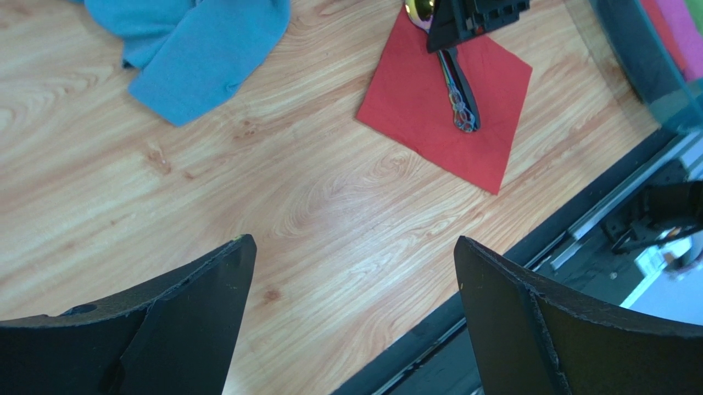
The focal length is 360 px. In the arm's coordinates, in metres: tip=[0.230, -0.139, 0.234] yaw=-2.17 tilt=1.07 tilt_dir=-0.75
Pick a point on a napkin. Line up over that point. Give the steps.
Napkin: at (413, 107)
Going straight down, the gripper lands at: (295, 257)
Error right in the image: about 0.130 m
Error up in the image: about 0.176 m
Image right, in the arm's axes = (cos(yaw), sin(yaw)) = (cos(-2.17), sin(-2.17)) = (-0.564, -0.826)
Image up, in the arm's axes = (-sin(yaw), cos(yaw)) = (0.826, -0.564)
Move = error right * image right + error up * image up = 0.130 * (-0.564, -0.826) + 0.176 * (0.826, -0.564) = (0.072, -0.207) m
New position = tip + move = (0.230, -0.139) + (0.072, -0.207) = (0.302, -0.346) m
Length of the move = sqrt(0.072^2 + (-0.207)^2) = 0.219 m
Lined up before moving (within 0.02 m)? 0.219 >= 0.02, so no
